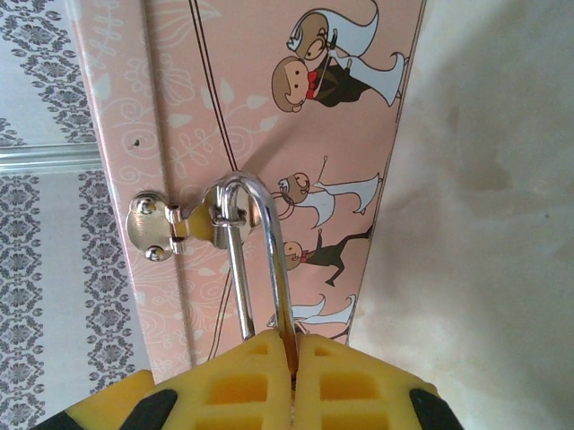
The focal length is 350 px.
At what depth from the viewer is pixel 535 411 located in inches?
3.04

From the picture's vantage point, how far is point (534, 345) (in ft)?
0.248

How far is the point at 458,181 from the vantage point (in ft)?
0.297

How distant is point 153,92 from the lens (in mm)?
88

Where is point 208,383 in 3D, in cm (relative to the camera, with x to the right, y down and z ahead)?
(-1.5, 3.2, 6.8)

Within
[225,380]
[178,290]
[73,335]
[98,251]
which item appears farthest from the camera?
[98,251]

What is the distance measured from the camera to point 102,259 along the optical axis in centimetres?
63.6

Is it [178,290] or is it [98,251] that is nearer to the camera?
[178,290]

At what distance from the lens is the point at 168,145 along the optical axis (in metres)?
0.096

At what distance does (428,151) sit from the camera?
100mm

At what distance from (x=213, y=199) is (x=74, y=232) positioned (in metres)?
0.651

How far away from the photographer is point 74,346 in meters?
0.587

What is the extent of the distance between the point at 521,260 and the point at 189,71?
0.089 metres

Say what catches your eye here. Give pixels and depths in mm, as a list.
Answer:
- padlock [260, 269]: 121 mm

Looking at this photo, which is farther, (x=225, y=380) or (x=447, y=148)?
(x=447, y=148)

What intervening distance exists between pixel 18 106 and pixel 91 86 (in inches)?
23.07

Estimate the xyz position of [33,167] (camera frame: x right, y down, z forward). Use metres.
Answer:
(-0.464, -0.095, 0.639)

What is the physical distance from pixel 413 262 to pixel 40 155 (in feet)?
2.390
